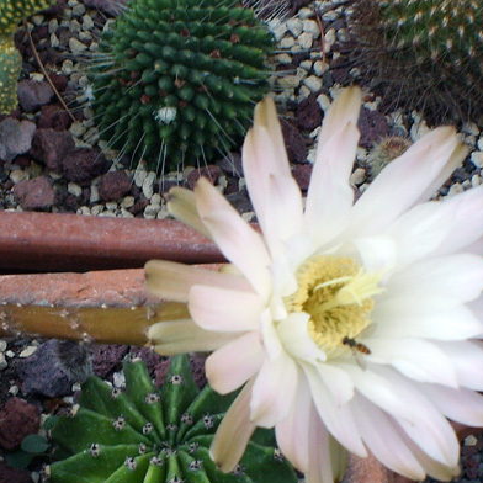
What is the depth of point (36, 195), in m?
0.723
